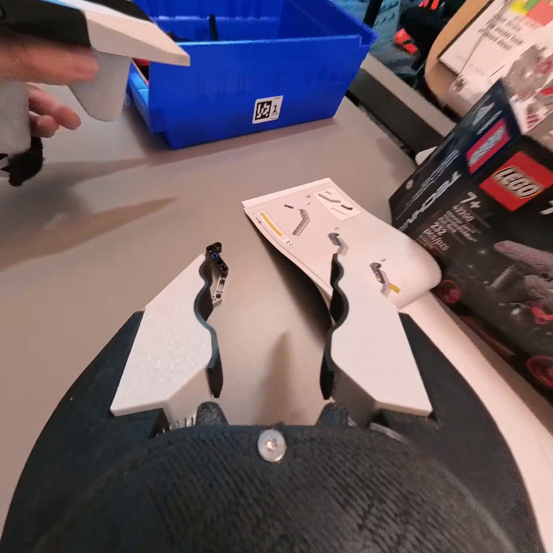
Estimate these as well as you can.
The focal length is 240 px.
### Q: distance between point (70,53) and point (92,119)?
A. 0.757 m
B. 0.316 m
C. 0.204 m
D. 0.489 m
C

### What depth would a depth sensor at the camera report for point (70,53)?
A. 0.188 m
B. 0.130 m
B

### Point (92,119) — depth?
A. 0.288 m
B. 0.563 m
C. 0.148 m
A

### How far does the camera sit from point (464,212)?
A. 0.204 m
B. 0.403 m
A

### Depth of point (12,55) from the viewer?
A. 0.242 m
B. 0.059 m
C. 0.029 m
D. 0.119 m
D

